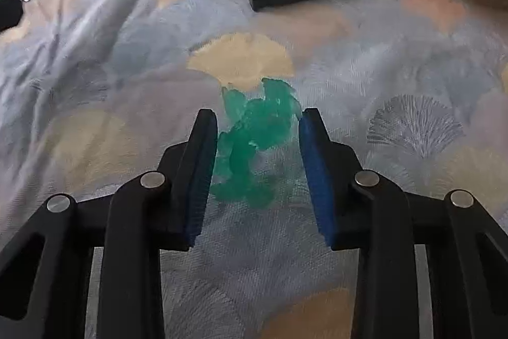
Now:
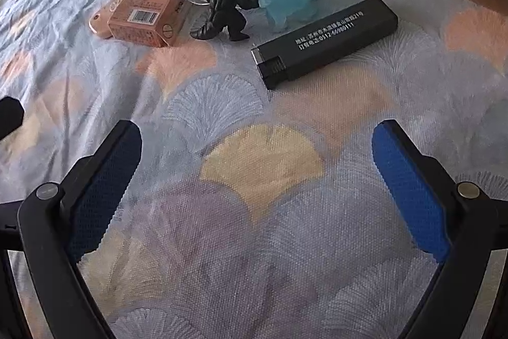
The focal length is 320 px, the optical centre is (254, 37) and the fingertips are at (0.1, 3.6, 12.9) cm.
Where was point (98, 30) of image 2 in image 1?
out of view
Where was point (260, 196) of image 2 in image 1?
[238, 86]
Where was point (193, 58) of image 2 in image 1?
out of view
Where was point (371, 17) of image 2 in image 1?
out of view
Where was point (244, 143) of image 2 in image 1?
[228, 45]
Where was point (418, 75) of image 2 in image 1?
[377, 19]
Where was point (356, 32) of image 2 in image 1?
out of view
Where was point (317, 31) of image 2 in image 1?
out of view
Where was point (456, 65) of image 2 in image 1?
[409, 19]
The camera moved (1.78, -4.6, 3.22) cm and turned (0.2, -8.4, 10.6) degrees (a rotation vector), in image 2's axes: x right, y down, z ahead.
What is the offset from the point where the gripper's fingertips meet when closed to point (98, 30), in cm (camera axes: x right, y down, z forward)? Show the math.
In image 1: out of view, so can't triangulate
Estimated depth ≈ 22.8 cm
Right of the camera ≈ -12.1 cm
Down from the camera ≈ -0.5 cm
Offset = (right, down, depth) - fingertips = (-12.1, -0.5, 22.8) - (0.1, 3.6, 12.9) = (-12.2, -4.1, 9.9) cm
Would the fingertips close on that exact spot? no
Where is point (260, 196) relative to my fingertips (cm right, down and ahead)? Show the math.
In image 1: (238, 86)
Lens distortion: too large to triangulate
Estimated depth ≈ 12.8 cm
Right of the camera ≈ 0.3 cm
Down from the camera ≈ 7.0 cm
Offset = (right, down, depth) - fingertips = (0.3, 7.0, 12.8) - (0.1, 3.6, 12.9) = (0.2, 3.4, -0.1) cm
Would the fingertips close on that exact spot? no
